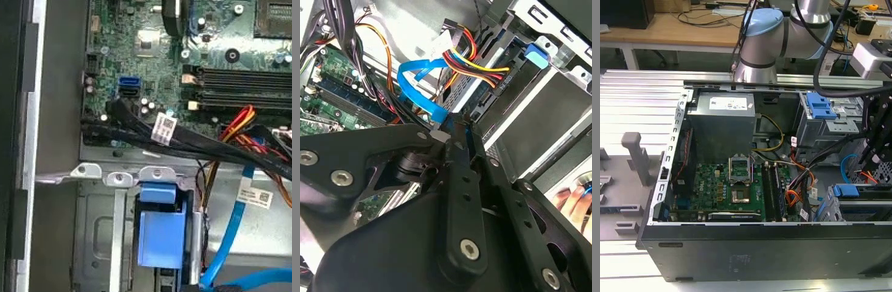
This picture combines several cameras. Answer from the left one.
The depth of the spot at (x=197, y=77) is 13 in.
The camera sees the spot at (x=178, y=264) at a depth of 8 in.
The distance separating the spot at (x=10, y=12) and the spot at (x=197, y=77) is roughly 7 in.
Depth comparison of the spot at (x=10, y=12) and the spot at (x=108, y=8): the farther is the spot at (x=108, y=8).
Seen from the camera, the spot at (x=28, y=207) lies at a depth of 8 in.
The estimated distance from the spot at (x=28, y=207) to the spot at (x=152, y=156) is 7 in.
